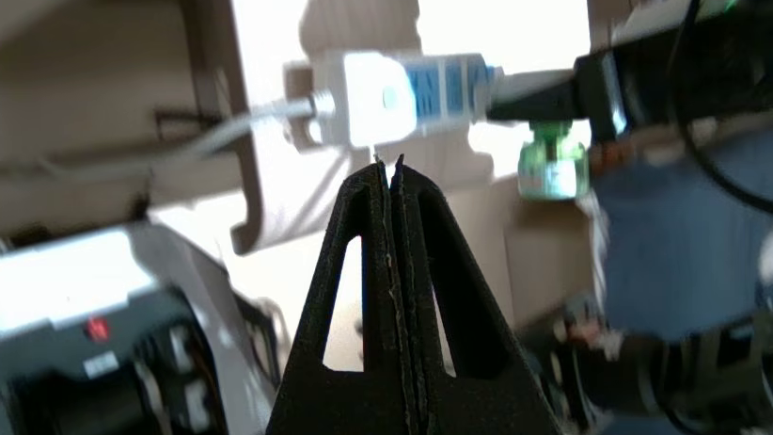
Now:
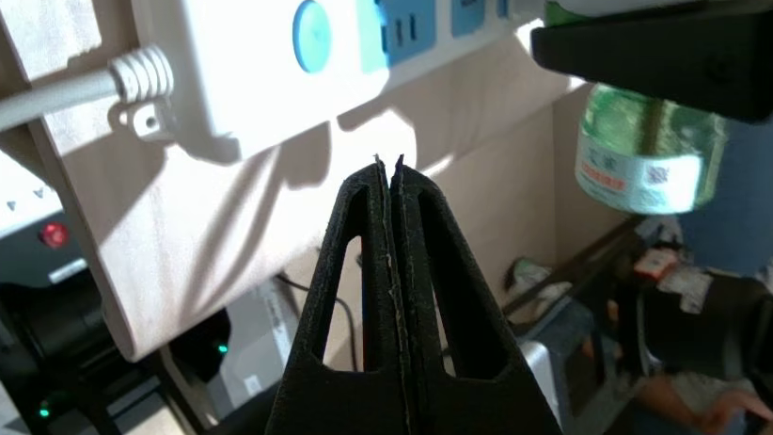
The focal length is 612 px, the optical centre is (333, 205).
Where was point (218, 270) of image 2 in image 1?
[301, 205]
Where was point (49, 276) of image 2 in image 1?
[86, 368]
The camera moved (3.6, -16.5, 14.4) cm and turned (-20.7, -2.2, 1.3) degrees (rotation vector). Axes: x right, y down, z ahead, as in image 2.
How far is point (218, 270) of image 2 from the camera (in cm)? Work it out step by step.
In image 1: (301, 205)
Lens distortion: small
With the camera's turn undone = (301, 205) rotated by (20.7, 2.2, -1.3) degrees = (321, -26)
Parallax in y = -26 - 270 = -296 px
Pixels from centre = -26 - 205 = -231 px
Depth = (focal length * move down - pixels from centre * move ahead) / parallax = (612 * (-16.5) - (-231) * 14.4) / (-296) = (-10098 - (-3326.4)) / (-296) = -6771.6 / (-296) = 22.9 cm
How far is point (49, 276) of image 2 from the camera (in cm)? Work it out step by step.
In image 1: (86, 368)
Lens distortion: small
With the camera's turn undone = (86, 368) rotated by (20.7, 2.2, -1.3) degrees = (121, 147)
Parallax in y = 147 - 276 = -129 px
Pixels from centre = 147 - 205 = -58 px
Depth = (focal length * move down - pixels from centre * move ahead) / parallax = (612 * (-16.5) - (-58) * 14.4) / (-129) = (-10098 - (-835.2)) / (-129) = -9262.8 / (-129) = 71.8 cm
